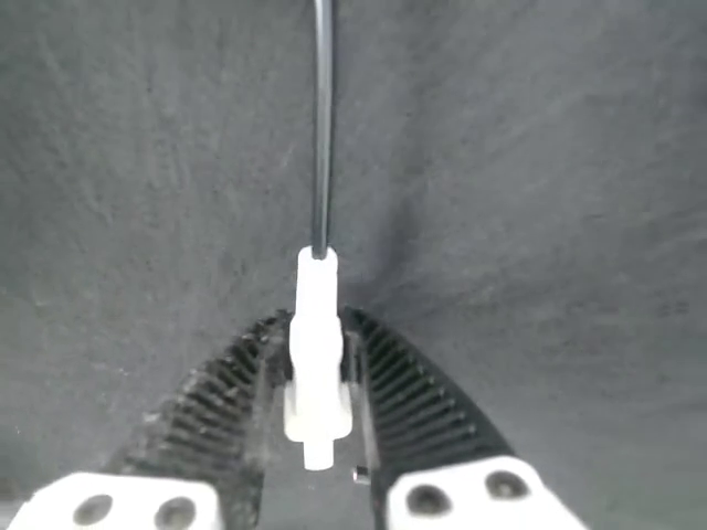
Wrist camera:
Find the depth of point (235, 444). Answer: Close to 8.8 centimetres.
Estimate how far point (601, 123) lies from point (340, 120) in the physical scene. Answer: Just about 6.2 centimetres.
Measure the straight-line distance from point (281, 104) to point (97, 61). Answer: Best guess: 4.4 centimetres.
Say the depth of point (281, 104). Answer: It's 12.1 centimetres away.
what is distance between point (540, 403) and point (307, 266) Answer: 9.4 centimetres
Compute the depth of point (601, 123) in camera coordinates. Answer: I'd estimate 11.8 centimetres.
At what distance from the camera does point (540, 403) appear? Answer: It's 16.3 centimetres away.
